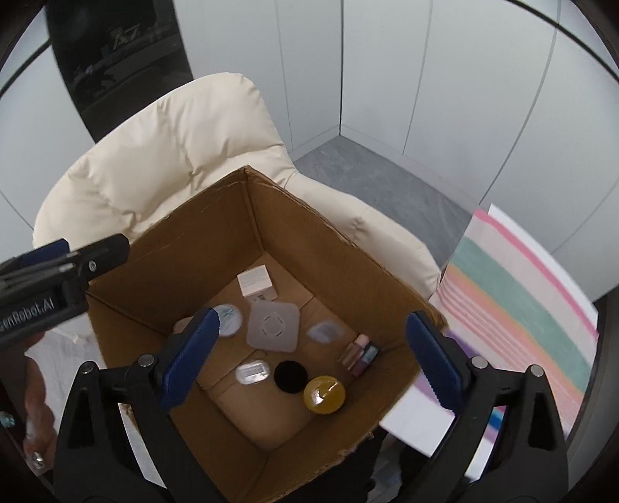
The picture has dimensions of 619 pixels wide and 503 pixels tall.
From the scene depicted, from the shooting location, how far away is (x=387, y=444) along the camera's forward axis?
0.266 meters

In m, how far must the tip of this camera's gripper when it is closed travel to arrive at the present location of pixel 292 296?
0.277

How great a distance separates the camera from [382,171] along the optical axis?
1.186 meters

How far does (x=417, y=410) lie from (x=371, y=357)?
120 mm

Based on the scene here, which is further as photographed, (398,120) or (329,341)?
(398,120)

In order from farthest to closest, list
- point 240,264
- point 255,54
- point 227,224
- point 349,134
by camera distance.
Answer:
point 349,134 > point 255,54 > point 240,264 > point 227,224

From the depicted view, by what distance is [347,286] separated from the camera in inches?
11.77

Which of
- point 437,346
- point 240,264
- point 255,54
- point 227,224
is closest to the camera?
point 437,346

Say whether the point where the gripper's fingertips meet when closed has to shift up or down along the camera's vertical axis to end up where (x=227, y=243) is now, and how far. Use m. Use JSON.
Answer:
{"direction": "up", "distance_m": 0.044}

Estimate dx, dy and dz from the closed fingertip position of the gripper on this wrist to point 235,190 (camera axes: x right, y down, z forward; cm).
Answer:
(-10.5, -11.7, 18.7)

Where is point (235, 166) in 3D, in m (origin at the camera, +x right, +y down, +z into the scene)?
(-0.148, -0.166, 0.443)

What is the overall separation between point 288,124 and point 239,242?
0.883 metres

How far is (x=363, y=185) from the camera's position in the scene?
1136mm

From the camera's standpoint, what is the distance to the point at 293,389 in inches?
12.70

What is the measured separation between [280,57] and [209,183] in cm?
72.3

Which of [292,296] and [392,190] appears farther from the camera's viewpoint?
[392,190]

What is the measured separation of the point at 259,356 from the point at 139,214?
32.7cm

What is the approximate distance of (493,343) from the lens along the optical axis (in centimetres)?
31.2

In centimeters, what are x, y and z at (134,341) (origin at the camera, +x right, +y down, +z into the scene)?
(-23.7, 12.5, 24.1)

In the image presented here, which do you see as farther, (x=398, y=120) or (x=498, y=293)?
(x=398, y=120)

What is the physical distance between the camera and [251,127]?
413 millimetres

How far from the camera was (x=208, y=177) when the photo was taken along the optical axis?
0.431 meters

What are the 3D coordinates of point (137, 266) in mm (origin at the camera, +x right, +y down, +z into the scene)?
(-224, 23, 252)

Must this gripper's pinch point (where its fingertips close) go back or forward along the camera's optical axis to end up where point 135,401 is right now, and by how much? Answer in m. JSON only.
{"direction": "back", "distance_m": 0.083}

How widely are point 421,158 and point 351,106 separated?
49.0 cm

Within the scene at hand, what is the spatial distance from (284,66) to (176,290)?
0.952 m

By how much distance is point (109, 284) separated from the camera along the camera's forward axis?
0.734 feet
